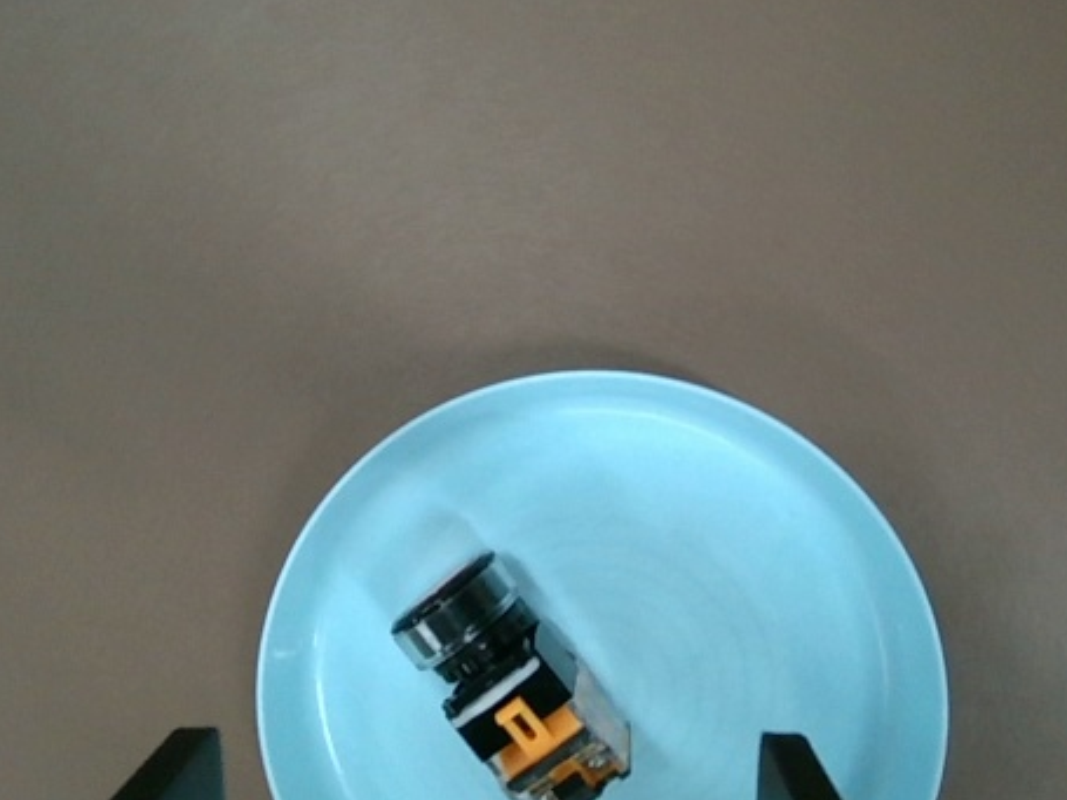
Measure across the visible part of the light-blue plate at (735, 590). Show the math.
Actual size ≈ 18.6 cm
Edge pixels: (259, 681), (943, 681)
Apparent size = 943 − 259 = 684 px
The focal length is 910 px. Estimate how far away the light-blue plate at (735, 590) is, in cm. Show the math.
Distance from the camera = focal length × actual size ÷ apparent size = 910 × 18.6 ÷ 684 = 24.7 cm
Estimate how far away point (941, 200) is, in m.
0.24
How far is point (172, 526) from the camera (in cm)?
26.9
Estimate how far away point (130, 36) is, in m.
0.26
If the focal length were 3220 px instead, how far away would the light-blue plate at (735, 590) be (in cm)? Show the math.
Distance from the camera = focal length × actual size ÷ apparent size = 3220 × 18.6 ÷ 684 = 87.6 cm
